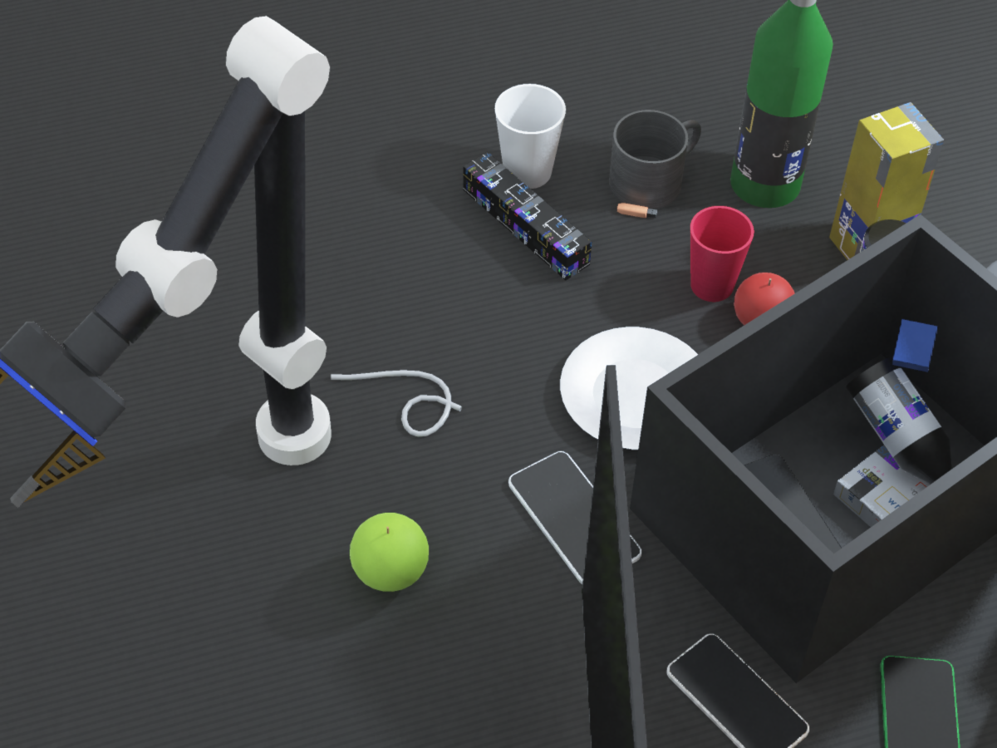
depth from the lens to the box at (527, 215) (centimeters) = 206
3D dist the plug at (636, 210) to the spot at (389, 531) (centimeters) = 58
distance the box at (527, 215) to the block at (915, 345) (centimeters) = 50
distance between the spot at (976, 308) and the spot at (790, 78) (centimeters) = 35
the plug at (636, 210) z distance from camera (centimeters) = 211
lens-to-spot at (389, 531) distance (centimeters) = 175
